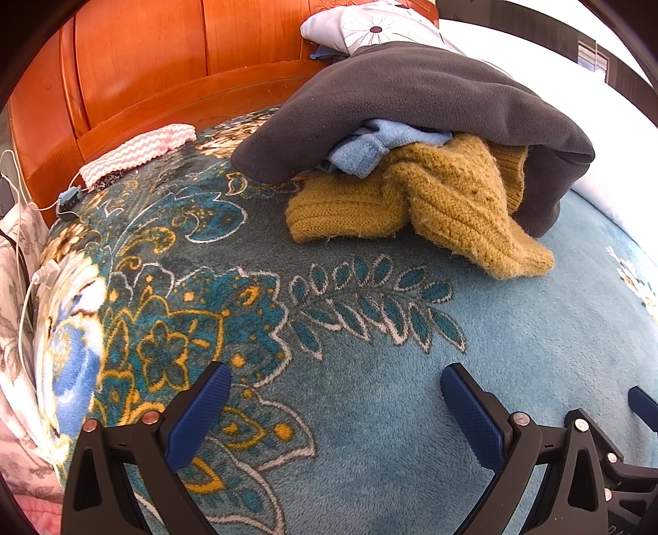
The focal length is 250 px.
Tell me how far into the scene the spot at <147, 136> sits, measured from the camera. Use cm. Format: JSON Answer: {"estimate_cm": 28.1}
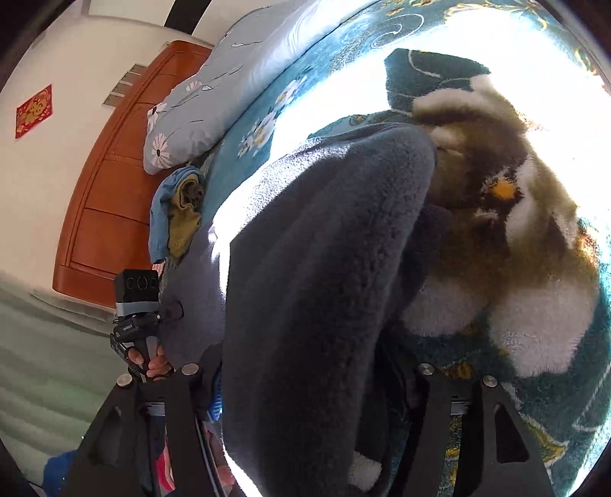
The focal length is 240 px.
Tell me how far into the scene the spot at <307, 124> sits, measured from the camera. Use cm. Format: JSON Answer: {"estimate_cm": 23.2}
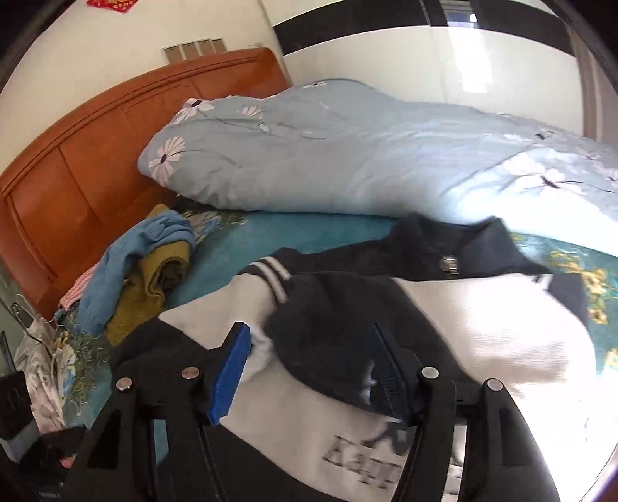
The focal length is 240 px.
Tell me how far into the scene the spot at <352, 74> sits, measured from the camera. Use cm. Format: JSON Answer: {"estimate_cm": 115.2}
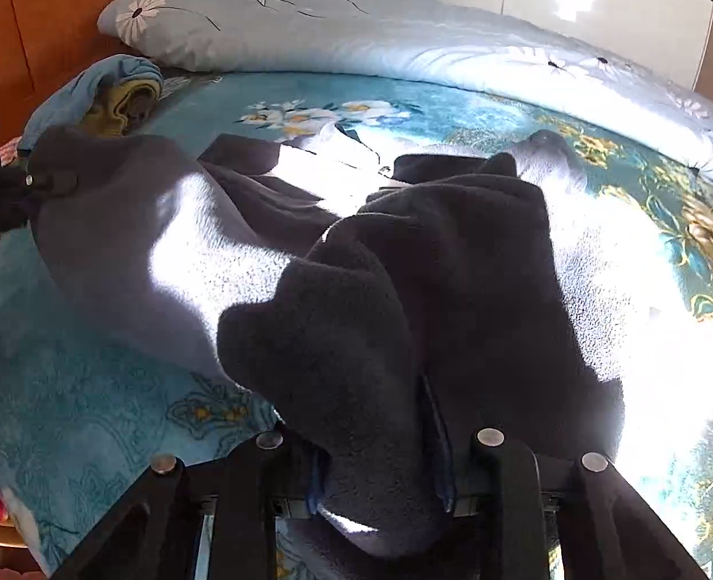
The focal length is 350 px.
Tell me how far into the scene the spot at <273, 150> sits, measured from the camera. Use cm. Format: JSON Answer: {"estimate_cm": 27.7}
